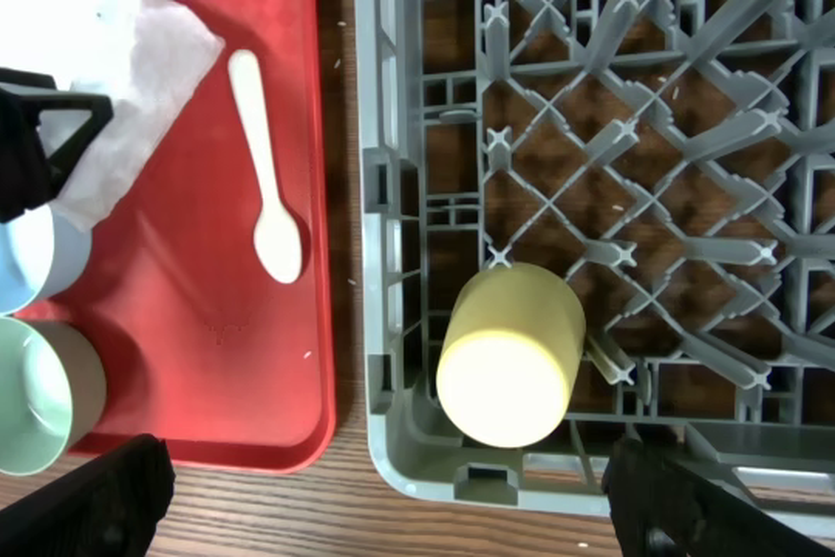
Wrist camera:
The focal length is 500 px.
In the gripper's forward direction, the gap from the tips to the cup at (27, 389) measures 26.4 centimetres.
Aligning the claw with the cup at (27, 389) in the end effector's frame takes 30.0 centimetres left and 18.5 centimetres down.
